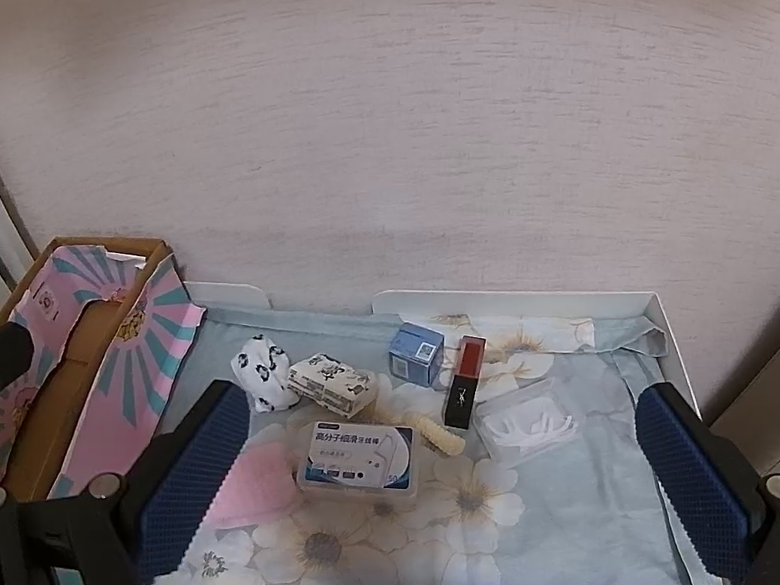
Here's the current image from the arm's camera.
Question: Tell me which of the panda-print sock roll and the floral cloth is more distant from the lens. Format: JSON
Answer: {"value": "panda-print sock roll"}

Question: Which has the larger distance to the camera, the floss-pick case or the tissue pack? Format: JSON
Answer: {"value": "tissue pack"}

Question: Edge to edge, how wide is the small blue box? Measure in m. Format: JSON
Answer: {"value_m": 0.044}

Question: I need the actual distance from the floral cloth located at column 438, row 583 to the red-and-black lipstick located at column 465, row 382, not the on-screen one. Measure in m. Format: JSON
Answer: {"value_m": 0.159}

